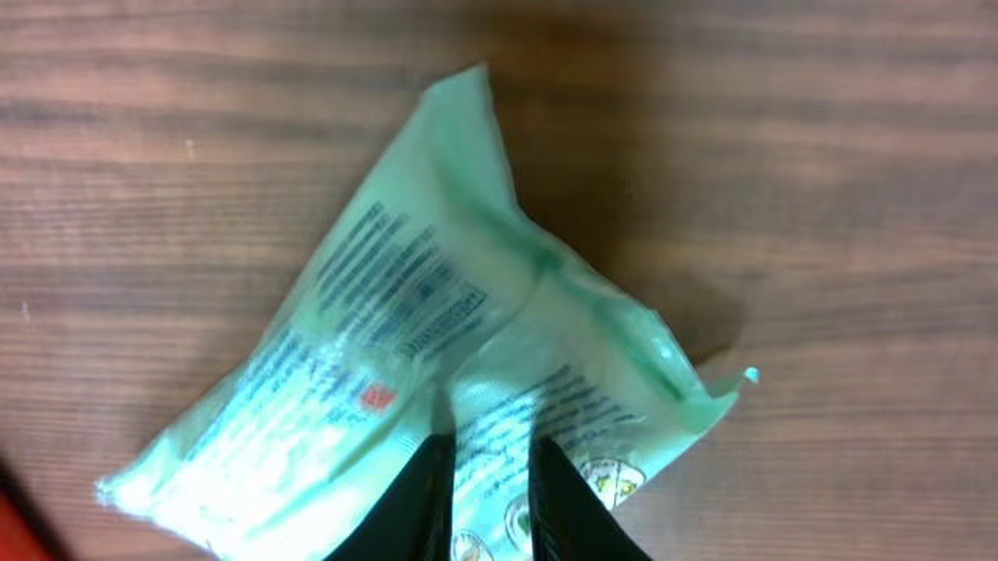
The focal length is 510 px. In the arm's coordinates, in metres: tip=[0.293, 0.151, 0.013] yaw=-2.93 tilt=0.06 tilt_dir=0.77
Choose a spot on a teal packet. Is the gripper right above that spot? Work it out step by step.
Teal packet: at (445, 301)
Where the gripper would land: (494, 452)
Gap right in the picture: about -0.009 m
Gap up in the picture: about 0.030 m
Picture right, in the arm's axes = (cos(yaw), sin(yaw)) = (cos(-2.93), sin(-2.93)) = (-0.978, -0.210)
Picture up, in the arm's axes = (-sin(yaw), cos(yaw)) = (0.210, -0.978)
Move = gap right * picture right + gap up * picture up = -0.009 * (-0.978, -0.210) + 0.030 * (0.210, -0.978) = (0.015, -0.027) m
Goal = tip + move = (0.293, 0.151) + (0.015, -0.027) = (0.308, 0.124) m
Length of the move = sqrt(0.015^2 + (-0.027)^2) = 0.031 m
Lined up (within 0.02 m)? 0.031 >= 0.02, so no
